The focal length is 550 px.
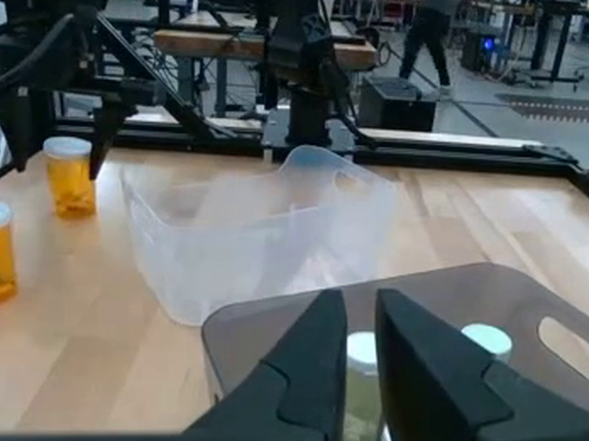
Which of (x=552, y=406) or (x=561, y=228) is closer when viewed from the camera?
(x=552, y=406)

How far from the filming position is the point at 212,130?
764mm

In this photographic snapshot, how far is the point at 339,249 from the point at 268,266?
6.4 centimetres

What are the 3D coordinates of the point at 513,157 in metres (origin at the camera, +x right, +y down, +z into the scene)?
(0.314, -0.090, 0.771)

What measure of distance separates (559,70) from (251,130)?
4.295m

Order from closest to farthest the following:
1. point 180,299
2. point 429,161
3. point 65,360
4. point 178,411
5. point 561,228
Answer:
point 178,411
point 65,360
point 180,299
point 561,228
point 429,161

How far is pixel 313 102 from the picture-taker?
717 mm

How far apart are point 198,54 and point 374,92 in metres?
0.944

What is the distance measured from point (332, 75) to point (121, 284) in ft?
1.279

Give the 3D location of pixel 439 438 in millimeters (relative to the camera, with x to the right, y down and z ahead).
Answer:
(19, 29, 71)

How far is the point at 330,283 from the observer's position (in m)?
0.453

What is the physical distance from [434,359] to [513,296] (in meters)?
0.272

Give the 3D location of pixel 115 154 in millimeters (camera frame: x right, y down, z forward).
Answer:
(-234, -86, 729)

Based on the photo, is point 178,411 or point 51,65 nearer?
point 178,411

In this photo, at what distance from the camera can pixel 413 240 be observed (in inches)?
21.49

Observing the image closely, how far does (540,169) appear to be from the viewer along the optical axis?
756 mm

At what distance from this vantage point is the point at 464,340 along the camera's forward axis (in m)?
0.081

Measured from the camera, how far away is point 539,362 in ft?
0.976

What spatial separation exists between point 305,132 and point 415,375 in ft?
2.201

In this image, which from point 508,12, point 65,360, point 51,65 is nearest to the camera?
point 65,360

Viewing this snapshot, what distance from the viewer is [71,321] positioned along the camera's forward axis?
395 millimetres

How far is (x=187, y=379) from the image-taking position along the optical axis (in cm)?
34.7
